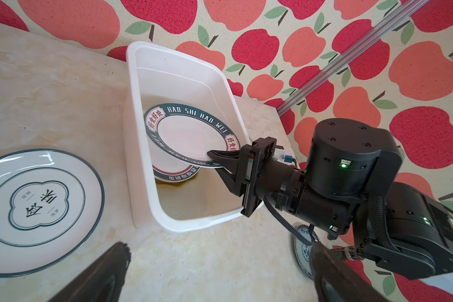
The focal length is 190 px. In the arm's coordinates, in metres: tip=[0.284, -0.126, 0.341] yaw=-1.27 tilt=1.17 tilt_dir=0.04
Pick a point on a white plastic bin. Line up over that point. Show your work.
White plastic bin: at (169, 75)
Where the gripper would land: (114, 279)
Error right in the picture: about -0.007 m (as if seen from straight overhead; perspective puts the point's pixel right of the landing spot)
Error up in the picture: about 0.360 m
Picture right, in the arm's axes = (cos(yaw), sin(yaw)) = (cos(-1.27), sin(-1.27)) = (0.296, -0.955)
Picture up, in the arm's axes = (-sin(yaw), cos(yaw)) = (0.955, 0.296)
Move = error right * picture right + error up * picture up = -0.007 * (0.296, -0.955) + 0.360 * (0.955, 0.296) = (0.342, 0.113) m
Target = tip + move = (0.284, -0.126) + (0.342, 0.113) = (0.626, -0.013) m
Length of the move = sqrt(0.342^2 + 0.113^2) = 0.360 m
Lined up before moving (within 0.02 m)? 0.360 >= 0.02, so no
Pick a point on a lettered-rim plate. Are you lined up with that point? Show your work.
Lettered-rim plate: at (163, 110)
Where the gripper would land: (114, 279)
Error right in the picture: about -0.007 m (as if seen from straight overhead; perspective puts the point's pixel right of the landing spot)
Error up in the picture: about 0.233 m
Picture right, in the arm's axes = (cos(yaw), sin(yaw)) = (cos(-1.27), sin(-1.27)) = (0.296, -0.955)
Picture up, in the arm's axes = (-sin(yaw), cos(yaw)) = (0.955, 0.296)
Move = error right * picture right + error up * picture up = -0.007 * (0.296, -0.955) + 0.233 * (0.955, 0.296) = (0.220, 0.076) m
Target = tip + move = (0.284, -0.126) + (0.220, 0.076) = (0.504, -0.050) m
Length of the move = sqrt(0.220^2 + 0.076^2) = 0.233 m
Lined up (within 0.02 m)? 0.233 >= 0.02, so no
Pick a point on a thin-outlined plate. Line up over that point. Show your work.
Thin-outlined plate: at (29, 203)
Where the gripper would land: (114, 279)
Error right in the picture: about -0.153 m
Error up in the picture: about 0.093 m
Picture right, in the arm's axes = (cos(yaw), sin(yaw)) = (cos(-1.27), sin(-1.27)) = (0.296, -0.955)
Picture up, in the arm's axes = (-sin(yaw), cos(yaw)) = (0.955, 0.296)
Move = error right * picture right + error up * picture up = -0.153 * (0.296, -0.955) + 0.093 * (0.955, 0.296) = (0.044, 0.174) m
Target = tip + move = (0.284, -0.126) + (0.044, 0.174) = (0.328, 0.048) m
Length of the move = sqrt(0.044^2 + 0.174^2) = 0.179 m
Lined up before moving (within 0.02 m)? 0.179 >= 0.02, so no
